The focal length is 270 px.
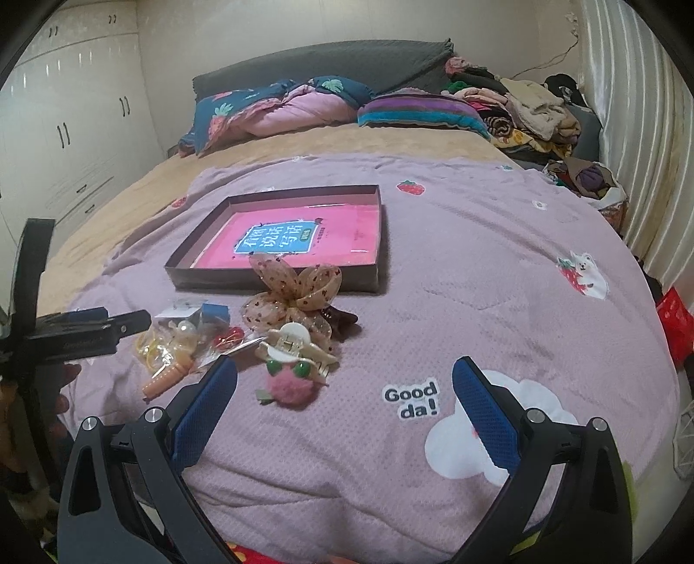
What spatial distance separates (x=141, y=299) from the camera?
329mm

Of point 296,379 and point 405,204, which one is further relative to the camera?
point 405,204

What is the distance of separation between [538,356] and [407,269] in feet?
0.62

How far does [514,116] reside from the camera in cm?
115.1

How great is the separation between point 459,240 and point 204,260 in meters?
0.39

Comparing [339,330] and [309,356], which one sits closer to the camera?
[309,356]

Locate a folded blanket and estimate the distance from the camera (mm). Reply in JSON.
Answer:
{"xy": [303, 108], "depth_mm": 1140}

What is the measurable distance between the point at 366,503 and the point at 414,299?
0.690ft

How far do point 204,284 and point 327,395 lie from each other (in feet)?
0.77

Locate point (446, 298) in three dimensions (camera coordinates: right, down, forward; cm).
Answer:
(11.3, 1.4, 27.9)

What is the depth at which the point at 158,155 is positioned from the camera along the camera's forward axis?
6.939ft

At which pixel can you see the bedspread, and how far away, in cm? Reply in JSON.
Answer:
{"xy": [499, 269], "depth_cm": 30.6}

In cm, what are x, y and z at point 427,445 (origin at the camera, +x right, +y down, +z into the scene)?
(6.5, 12.6, 17.5)

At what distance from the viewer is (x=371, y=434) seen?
0.18m

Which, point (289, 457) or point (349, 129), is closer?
point (289, 457)

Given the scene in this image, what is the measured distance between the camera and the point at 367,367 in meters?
0.23

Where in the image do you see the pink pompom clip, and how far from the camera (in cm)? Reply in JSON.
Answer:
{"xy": [288, 384], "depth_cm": 20.2}

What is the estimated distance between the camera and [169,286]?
35.1 centimetres

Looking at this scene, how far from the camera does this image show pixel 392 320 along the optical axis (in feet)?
0.88

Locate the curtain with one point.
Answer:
(642, 130)

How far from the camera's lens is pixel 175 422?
0.06m
